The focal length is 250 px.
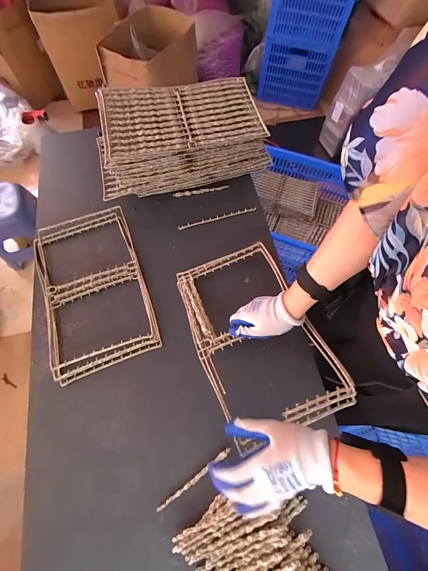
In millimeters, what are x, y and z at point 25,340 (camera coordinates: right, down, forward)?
(-921, 270, 1220)

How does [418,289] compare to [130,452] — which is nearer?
[418,289]

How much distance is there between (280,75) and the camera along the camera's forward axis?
5.580 feet

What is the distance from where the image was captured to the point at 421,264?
0.211 meters

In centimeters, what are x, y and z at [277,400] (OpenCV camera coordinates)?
(13.1, 23.6, 51.4)

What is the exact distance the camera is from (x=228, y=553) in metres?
0.407

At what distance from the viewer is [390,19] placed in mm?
1379

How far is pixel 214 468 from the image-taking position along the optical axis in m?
0.345

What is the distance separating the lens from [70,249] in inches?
24.53

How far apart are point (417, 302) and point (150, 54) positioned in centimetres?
189.8

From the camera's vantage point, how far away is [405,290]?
235 millimetres

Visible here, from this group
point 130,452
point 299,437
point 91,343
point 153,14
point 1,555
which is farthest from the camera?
point 153,14

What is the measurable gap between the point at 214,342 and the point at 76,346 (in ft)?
1.009

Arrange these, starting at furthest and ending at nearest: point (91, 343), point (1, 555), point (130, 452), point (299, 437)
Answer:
point (1, 555), point (91, 343), point (130, 452), point (299, 437)

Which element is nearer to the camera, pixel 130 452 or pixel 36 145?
pixel 130 452

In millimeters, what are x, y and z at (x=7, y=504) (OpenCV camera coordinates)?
(-830, 878, 1003)

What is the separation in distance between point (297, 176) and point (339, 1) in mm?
1025

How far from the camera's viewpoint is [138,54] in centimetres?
140.3

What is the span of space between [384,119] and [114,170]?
544mm

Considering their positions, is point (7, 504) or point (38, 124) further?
point (38, 124)

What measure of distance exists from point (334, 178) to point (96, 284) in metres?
1.171

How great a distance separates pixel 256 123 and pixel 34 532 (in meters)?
0.880

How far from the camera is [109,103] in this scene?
56.6 centimetres
